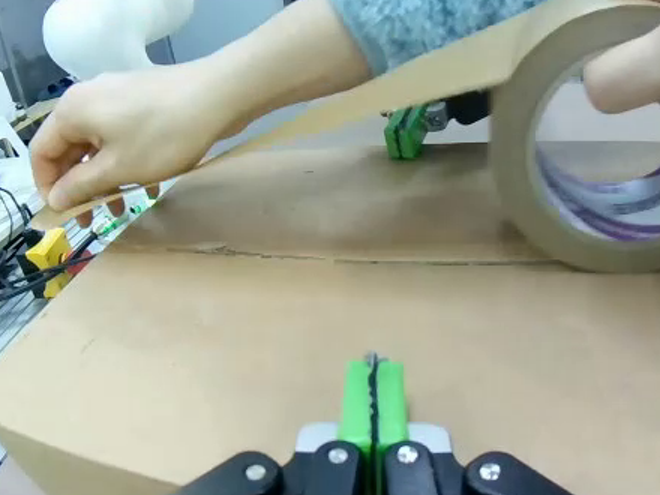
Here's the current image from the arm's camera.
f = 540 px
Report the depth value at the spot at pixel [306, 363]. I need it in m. 0.185
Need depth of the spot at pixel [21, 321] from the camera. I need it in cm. 68.7
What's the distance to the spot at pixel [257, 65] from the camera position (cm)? 25.6
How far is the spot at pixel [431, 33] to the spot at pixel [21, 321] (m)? 0.704
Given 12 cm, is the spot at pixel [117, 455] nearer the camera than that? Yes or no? No.
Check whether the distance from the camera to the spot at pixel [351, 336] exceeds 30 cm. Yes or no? No.
